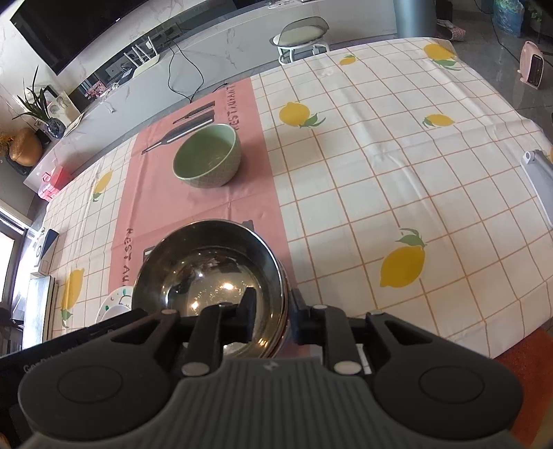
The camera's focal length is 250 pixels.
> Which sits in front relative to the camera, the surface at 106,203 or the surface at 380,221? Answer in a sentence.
Checking the surface at 106,203 against the surface at 380,221, the one with less depth is the surface at 380,221.
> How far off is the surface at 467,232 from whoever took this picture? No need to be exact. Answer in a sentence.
Relative to the camera, the surface at 467,232 sits at a depth of 8 in.
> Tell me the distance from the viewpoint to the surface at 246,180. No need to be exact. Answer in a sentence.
The surface at 246,180 sits 13 in from the camera.
